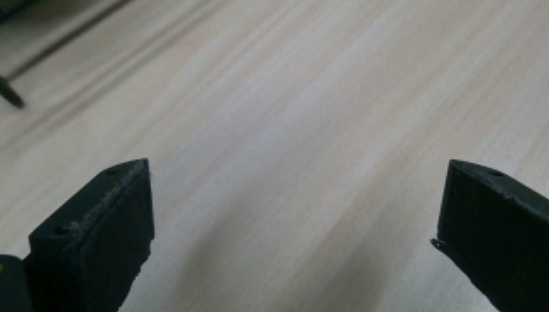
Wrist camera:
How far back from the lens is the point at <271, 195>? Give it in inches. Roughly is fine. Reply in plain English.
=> The point at <271, 195> sits about 5 inches away.
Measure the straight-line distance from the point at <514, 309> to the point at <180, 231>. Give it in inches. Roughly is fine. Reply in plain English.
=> Roughly 4 inches.
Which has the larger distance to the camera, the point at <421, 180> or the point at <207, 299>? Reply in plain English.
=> The point at <421, 180>.
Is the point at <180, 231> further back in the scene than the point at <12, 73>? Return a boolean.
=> False
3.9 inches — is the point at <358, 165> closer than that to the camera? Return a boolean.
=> False
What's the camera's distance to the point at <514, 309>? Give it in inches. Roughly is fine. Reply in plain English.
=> 3 inches.
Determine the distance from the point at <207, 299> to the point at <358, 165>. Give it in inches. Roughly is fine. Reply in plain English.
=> Close to 3 inches.
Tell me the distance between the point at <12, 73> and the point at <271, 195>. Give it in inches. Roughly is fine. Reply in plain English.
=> Best guess: 5 inches.
